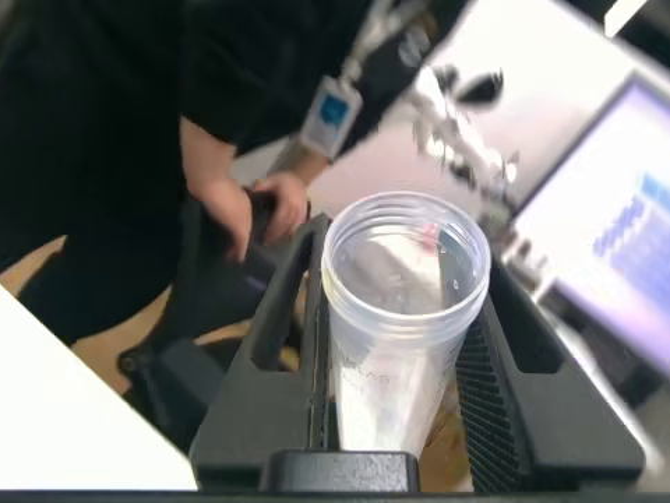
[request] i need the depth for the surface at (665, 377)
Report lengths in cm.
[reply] It's roughly 239.7cm from the lens.
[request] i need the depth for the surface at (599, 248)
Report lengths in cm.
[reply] It's roughly 241.7cm from the lens.
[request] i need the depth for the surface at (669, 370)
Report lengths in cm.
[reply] It's roughly 238.6cm from the lens.
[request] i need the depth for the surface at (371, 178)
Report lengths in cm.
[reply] It's roughly 306.7cm from the lens.
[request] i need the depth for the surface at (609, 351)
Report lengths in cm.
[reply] It's roughly 258.3cm from the lens.
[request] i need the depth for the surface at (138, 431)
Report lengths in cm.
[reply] It's roughly 37.9cm from the lens.
